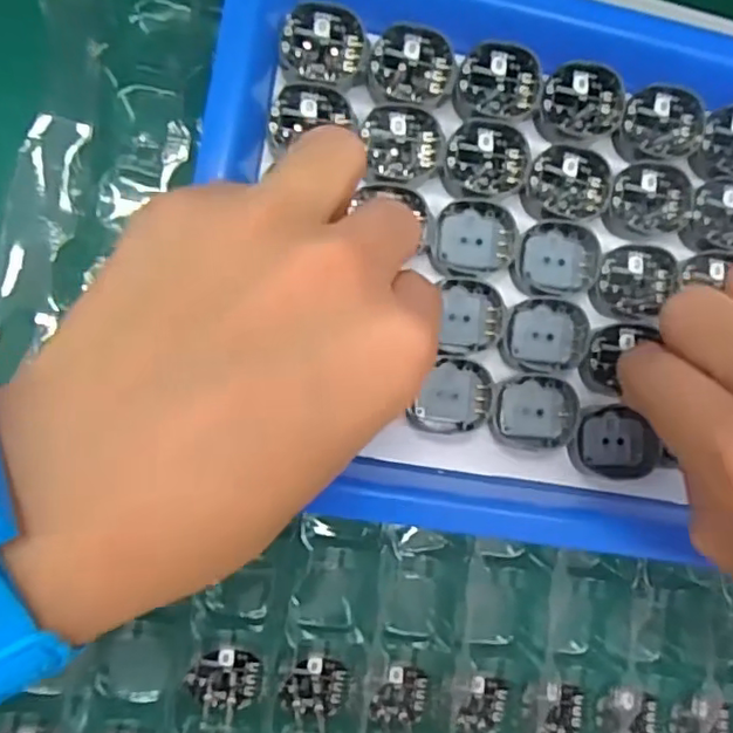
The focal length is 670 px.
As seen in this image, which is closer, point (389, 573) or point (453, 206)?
point (453, 206)

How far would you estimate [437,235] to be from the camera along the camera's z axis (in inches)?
8.64

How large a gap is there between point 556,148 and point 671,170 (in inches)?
1.61

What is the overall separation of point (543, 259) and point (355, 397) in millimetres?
119

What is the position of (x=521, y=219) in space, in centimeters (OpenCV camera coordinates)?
(5.2, -4.9, 22.4)

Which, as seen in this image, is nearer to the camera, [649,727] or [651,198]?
[651,198]

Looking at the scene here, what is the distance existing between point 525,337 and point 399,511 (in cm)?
7.1

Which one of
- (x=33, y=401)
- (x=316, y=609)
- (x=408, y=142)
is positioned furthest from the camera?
(x=316, y=609)

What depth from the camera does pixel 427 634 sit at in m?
0.244

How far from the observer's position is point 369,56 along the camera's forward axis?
0.215 meters

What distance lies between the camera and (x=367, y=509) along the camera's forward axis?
214mm

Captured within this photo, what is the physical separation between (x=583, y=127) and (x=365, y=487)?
0.141m

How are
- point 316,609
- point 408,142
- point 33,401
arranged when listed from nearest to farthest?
point 33,401 < point 408,142 < point 316,609

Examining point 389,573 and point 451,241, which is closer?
point 451,241

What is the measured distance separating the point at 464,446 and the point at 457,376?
2.5cm

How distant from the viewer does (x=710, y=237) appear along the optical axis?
23.2 centimetres

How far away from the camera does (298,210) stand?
14.1cm

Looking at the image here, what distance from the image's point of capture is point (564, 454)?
0.225 m

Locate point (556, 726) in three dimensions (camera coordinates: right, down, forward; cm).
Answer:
(7.1, 13.4, 24.9)

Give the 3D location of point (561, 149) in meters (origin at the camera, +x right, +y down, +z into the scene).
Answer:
(0.065, -0.073, 0.225)

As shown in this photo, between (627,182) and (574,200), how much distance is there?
0.020m

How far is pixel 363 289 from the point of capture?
13.1 cm

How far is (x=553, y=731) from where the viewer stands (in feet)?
0.814
